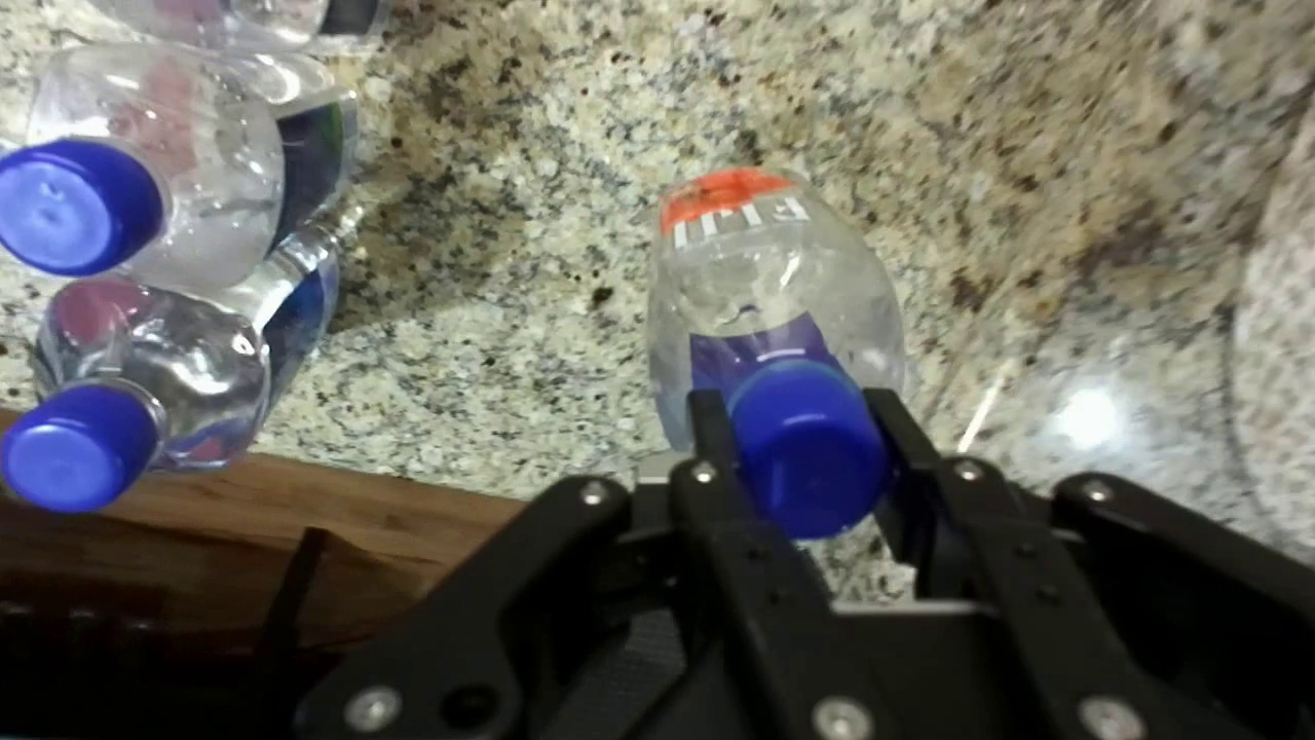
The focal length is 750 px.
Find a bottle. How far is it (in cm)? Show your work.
Pixel: (774, 306)
Edges: (649, 353), (903, 353)
Size in the image = 903 − 649 = 254 px
True size ≈ 6.4 cm
Distance = focal length × true size ÷ size in the image = 750 × 6.4 ÷ 254 = 18.9 cm
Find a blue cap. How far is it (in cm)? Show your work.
Pixel: (79, 191)
Edges: (82, 139), (82, 275)
Size in the image = 275 − 139 = 136 px
True size ≈ 3.1 cm
Distance = focal length × true size ÷ size in the image = 750 × 3.1 ÷ 136 = 17.1 cm
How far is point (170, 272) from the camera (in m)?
0.22
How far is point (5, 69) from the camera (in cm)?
30.6
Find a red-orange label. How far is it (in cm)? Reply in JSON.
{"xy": [714, 193], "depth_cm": 24.3}
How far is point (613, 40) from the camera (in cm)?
34.1
